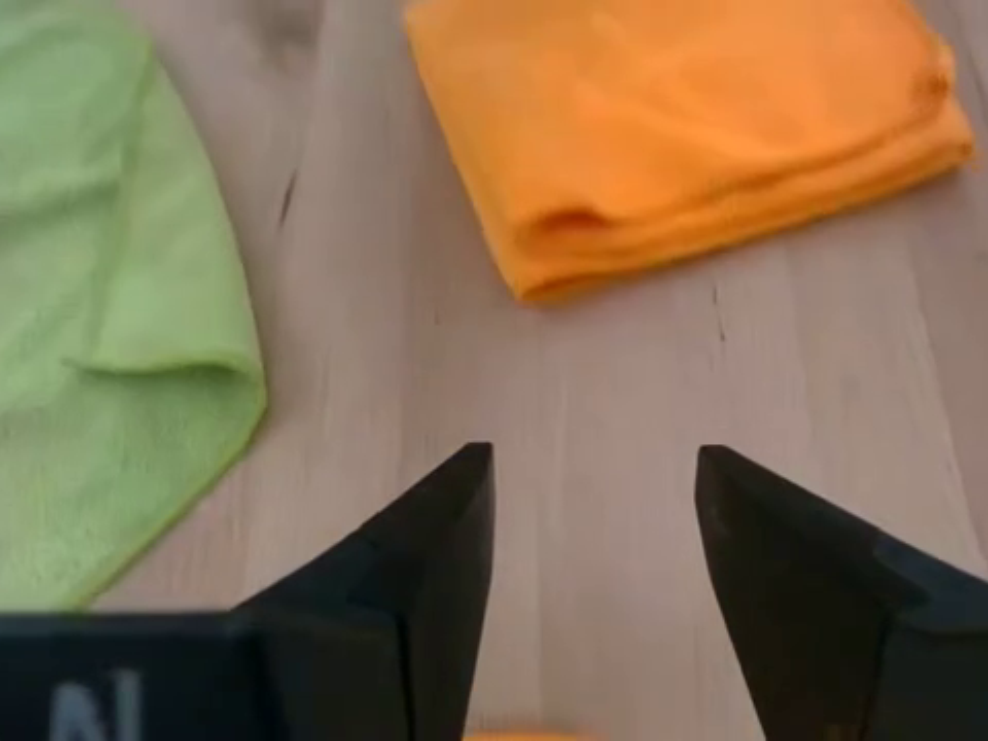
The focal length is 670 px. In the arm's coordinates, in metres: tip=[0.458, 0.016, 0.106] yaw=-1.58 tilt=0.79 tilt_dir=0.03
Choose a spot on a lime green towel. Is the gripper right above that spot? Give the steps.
Lime green towel: pixel (75, 379)
Going straight down, the gripper lands at: (591, 579)
Offset right in the picture ≈ -0.179 m
Offset up in the picture ≈ 0.064 m
Picture right, in the arm's axes = (cos(yaw), sin(yaw)) = (cos(-1.58), sin(-1.58)) = (-0.009, -1.000)
Picture up, in the arm's axes = (-sin(yaw), cos(yaw)) = (1.000, -0.009)
Move = offset right × picture right + offset up × picture up = -0.179 × (-0.009, -1.000) + 0.064 × (1.000, -0.009) = (0.066, 0.178) m
New position = tip + move = (0.458, 0.016) + (0.066, 0.178) = (0.524, 0.194) m
Length of the move = √(0.066² + 0.178²) = 0.190 m
Lined up (within 0.02 m)? 0.190 ≥ 0.02, so no
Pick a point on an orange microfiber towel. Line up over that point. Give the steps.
Orange microfiber towel: pixel (669, 126)
Going straight down, the gripper lands at: (591, 579)
Offset right in the picture ≈ 0.033 m
Offset up in the picture ≈ 0.165 m
Picture right, in the arm's axes = (cos(yaw), sin(yaw)) = (cos(-1.58), sin(-1.58)) = (-0.009, -1.000)
Picture up, in the arm's axes = (-sin(yaw), cos(yaw)) = (1.000, -0.009)
Move = offset right × picture right + offset up × picture up = 0.033 × (-0.009, -1.000) + 0.165 × (1.000, -0.009) = (0.165, -0.034) m
New position = tip + move = (0.458, 0.016) + (0.165, -0.034) = (0.623, -0.018) m
Length of the move = √(0.165² + (-0.034)²) = 0.168 m
Lined up to begin with (within 0.02 m)? 0.168 ≥ 0.02, so no
